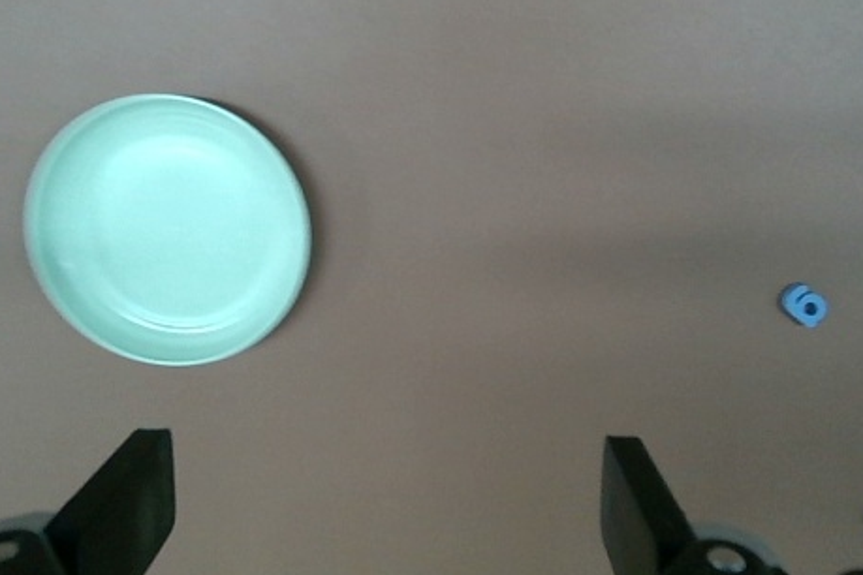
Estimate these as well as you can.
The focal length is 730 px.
Would you say the end effector should go up or down, in its camera view, to point directly at the green plate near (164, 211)?
Answer: up
What's the left-right separation from the fingertips to the green plate (centimetres)?
Answer: left: 19.1
remaining end effector advance to the green plate (centimetres)? Number only.
Answer: 37.4
